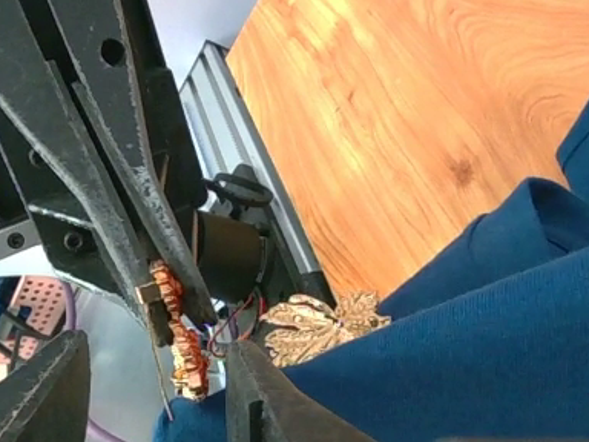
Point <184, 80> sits 75.0 cm from the camera.
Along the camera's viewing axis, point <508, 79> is 37.4 cm out.
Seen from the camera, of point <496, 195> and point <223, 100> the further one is point <223, 100>.
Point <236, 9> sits 70.5 cm from the camera.
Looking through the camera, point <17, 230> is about 21.4 cm away.
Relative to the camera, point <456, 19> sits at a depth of 41.9 cm.
